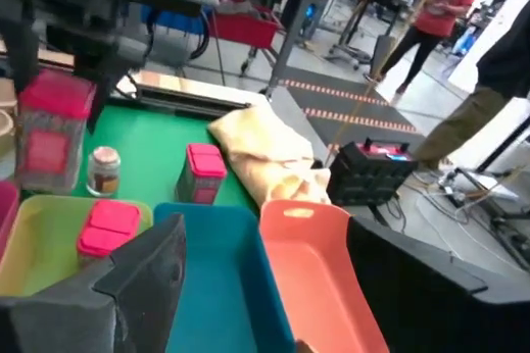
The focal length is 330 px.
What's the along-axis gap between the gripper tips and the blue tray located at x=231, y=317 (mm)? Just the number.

196

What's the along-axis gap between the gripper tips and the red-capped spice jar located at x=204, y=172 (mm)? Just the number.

303

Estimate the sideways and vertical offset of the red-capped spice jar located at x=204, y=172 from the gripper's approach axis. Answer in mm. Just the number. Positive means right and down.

-55, 96

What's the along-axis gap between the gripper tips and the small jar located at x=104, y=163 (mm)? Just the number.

298

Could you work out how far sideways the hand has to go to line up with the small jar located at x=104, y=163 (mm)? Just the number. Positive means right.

-180

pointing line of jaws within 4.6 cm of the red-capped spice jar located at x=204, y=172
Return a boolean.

false

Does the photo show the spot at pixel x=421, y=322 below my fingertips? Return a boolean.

true

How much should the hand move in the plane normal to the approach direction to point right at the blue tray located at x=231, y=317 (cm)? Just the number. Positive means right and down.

-1.9, 23.1

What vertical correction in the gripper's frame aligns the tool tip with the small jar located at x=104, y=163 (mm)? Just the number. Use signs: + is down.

82

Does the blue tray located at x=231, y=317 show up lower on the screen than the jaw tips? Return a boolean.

true

